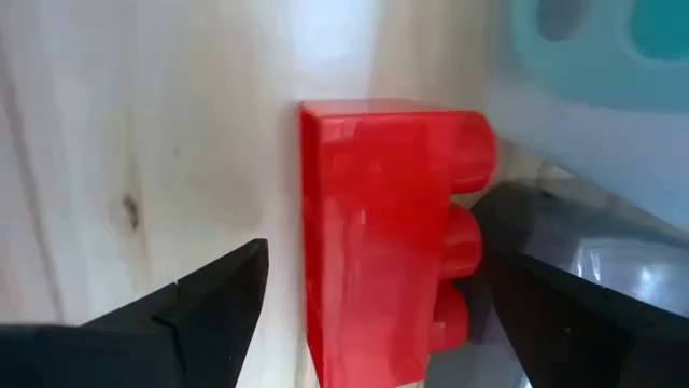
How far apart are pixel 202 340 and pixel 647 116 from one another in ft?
0.32

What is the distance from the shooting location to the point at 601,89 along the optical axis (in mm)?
77

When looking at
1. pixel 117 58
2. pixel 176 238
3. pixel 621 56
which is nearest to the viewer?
pixel 621 56

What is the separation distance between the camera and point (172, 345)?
0.06 m

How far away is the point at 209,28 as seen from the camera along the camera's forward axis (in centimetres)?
9.6

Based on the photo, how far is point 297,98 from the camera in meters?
0.11

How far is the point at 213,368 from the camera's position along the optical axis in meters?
0.07

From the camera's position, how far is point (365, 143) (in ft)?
0.27

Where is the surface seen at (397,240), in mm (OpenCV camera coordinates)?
(14, 12, 94)

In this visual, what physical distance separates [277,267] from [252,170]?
3.8 centimetres

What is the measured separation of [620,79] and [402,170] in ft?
0.16

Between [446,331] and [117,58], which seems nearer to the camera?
[117,58]

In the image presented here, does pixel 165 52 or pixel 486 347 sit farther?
pixel 486 347

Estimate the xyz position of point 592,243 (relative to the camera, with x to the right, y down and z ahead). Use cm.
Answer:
(6.7, 1.3, 9.3)

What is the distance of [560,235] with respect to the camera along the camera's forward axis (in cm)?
9.9

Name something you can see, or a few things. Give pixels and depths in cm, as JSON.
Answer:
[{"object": "studs", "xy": [467, 259], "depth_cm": 10.7}, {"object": "red brick", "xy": [376, 237], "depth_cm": 9.2}]

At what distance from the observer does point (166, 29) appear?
0.307 feet
